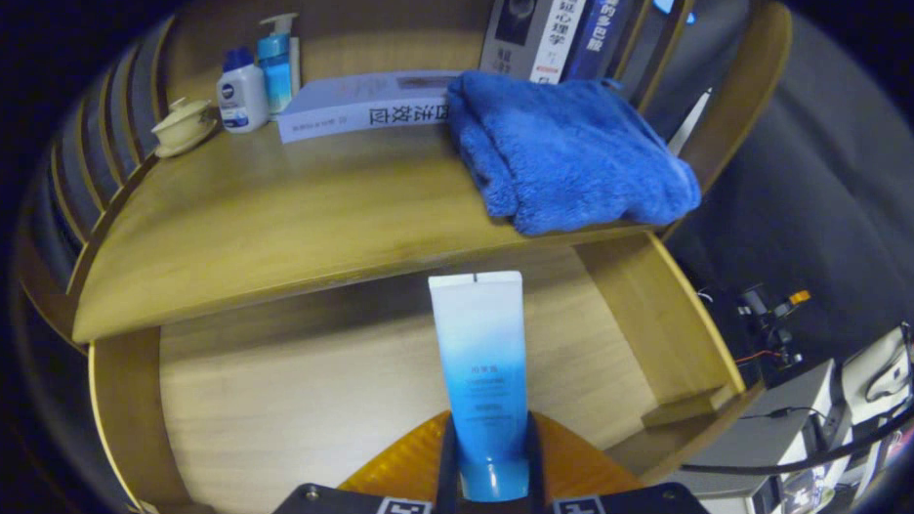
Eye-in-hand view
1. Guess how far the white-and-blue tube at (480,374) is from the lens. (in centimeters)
12.7cm
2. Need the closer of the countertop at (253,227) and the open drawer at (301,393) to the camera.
The countertop
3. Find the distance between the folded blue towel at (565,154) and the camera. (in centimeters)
16.6cm
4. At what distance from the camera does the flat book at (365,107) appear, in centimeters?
22.1cm
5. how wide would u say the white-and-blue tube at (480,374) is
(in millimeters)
33mm
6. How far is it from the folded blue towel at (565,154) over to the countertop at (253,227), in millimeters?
208mm
